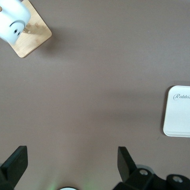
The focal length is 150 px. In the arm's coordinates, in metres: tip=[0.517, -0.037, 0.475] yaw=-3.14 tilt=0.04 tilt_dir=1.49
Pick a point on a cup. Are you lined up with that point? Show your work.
Cup: at (4, 18)
Spot straight below the gripper: (80, 96)
Offset right in the image: about -0.151 m
Offset up in the image: about 0.207 m
Image right, in the arm's axes = (cos(yaw), sin(yaw)) = (cos(-3.14), sin(-3.14)) = (-1.000, -0.002)
Image up, in the arm's axes = (-sin(yaw), cos(yaw)) = (0.002, -1.000)
Move = offset right * image right + offset up * image up = -0.151 * (-1.000, -0.002) + 0.207 * (0.002, -1.000) = (0.151, -0.207) m
Goal = tip + move = (0.517, -0.037) + (0.151, -0.207) = (0.668, -0.244) m
Length of the move = sqrt(0.151^2 + (-0.207)^2) = 0.256 m
Lined up (within 0.02 m)? 0.256 >= 0.02, so no
